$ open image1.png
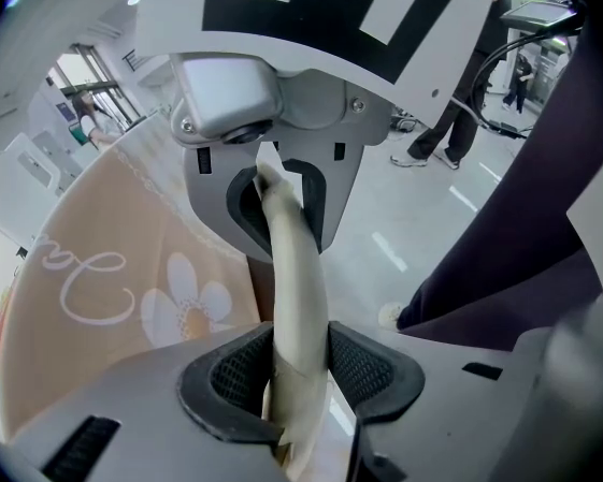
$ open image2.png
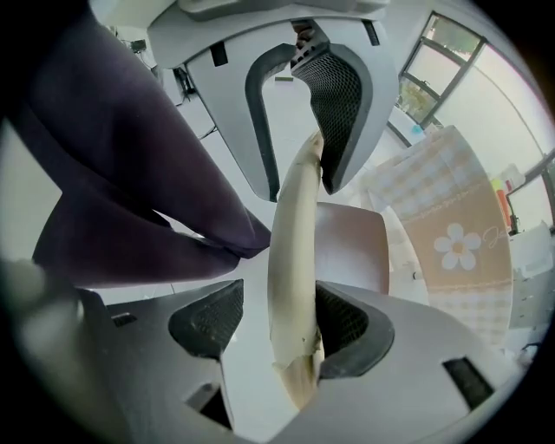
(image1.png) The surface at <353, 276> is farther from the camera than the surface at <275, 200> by 0.646 m.
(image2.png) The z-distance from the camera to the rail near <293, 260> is 0.063 m.
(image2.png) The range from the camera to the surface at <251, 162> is 0.076 m.
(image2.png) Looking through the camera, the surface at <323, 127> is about 0.088 m away.
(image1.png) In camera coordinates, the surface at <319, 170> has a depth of 0.085 m.
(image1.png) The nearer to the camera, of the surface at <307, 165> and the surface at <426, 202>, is the surface at <307, 165>.
